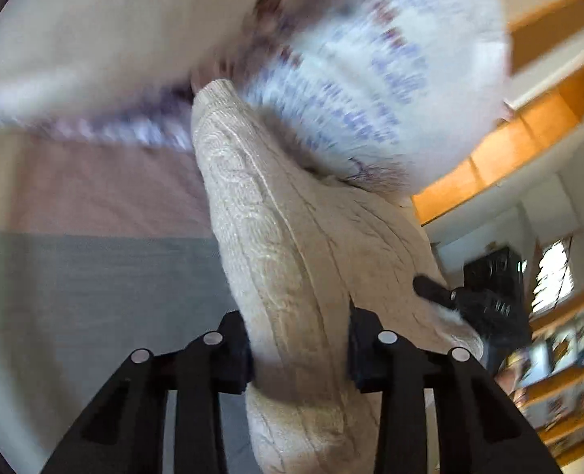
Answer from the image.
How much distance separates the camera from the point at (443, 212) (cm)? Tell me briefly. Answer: The camera sees the point at (443, 212) at a depth of 141.6 cm.
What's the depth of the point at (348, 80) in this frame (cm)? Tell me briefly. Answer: From the lens, the point at (348, 80) is about 18.1 cm away.
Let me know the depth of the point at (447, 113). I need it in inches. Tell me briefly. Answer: The point at (447, 113) has a depth from the camera of 8.9 in.
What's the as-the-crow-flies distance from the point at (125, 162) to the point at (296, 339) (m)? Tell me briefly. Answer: The straight-line distance between the point at (125, 162) and the point at (296, 339) is 0.149 m.
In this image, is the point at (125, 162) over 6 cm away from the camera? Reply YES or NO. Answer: YES.
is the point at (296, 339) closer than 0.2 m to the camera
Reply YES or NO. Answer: YES.
